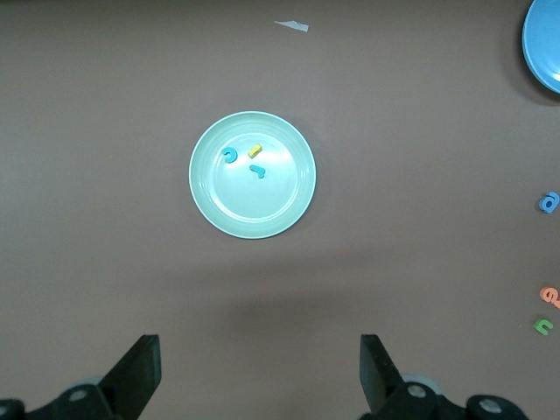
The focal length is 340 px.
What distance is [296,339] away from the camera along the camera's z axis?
0.57 metres

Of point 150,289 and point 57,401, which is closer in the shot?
point 57,401

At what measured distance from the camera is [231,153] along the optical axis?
1.777ft

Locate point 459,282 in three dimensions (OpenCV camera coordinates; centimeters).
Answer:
(29.9, 11.5, 56.9)

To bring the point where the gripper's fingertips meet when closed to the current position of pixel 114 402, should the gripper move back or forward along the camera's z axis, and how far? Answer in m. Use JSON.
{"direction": "back", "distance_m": 0.053}

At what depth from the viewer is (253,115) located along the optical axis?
1.733 feet

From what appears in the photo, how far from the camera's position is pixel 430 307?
571 millimetres

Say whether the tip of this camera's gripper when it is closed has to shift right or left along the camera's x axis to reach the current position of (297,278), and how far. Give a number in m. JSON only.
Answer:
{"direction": "right", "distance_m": 0.036}

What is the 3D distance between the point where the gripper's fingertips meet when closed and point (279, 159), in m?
0.41

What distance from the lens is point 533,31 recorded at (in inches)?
20.89

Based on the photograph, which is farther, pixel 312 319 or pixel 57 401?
pixel 312 319

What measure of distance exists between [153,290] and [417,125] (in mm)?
513

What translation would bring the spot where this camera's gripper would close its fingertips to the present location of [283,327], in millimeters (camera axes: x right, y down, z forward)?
(11, 129, 405)

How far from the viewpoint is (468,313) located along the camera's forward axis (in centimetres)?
57.3

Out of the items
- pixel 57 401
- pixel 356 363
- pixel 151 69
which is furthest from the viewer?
pixel 356 363

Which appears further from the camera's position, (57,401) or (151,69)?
(151,69)

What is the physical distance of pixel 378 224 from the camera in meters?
0.56

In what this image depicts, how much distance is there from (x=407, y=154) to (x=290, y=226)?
22.4 cm

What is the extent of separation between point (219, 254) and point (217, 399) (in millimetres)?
251

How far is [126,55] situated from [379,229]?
1.628 ft

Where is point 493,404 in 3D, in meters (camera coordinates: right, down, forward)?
(0.059, 0.054, 0.094)

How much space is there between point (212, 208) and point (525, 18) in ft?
1.87

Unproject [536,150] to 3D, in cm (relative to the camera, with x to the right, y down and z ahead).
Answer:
(42.2, -10.4, 55.7)

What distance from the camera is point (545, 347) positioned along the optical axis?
579 mm

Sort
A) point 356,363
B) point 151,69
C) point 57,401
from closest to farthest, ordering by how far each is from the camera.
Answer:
point 57,401
point 151,69
point 356,363

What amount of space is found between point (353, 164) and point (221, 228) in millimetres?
236

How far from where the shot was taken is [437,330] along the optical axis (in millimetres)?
574
